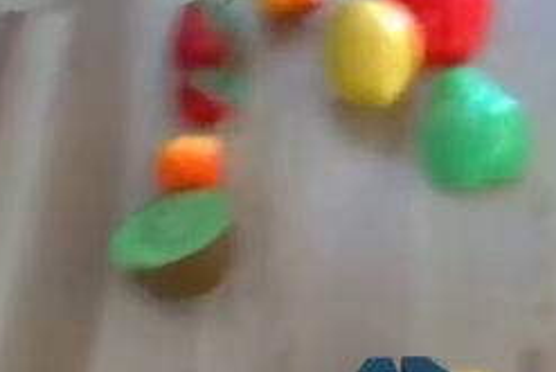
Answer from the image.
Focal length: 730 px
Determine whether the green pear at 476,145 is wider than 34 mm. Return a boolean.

true

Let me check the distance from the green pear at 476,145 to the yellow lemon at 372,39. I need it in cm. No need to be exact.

6 cm

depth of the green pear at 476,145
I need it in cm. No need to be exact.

32 cm

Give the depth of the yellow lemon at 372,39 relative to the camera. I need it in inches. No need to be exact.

12 in

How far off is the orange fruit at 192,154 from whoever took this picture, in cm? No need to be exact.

31 cm

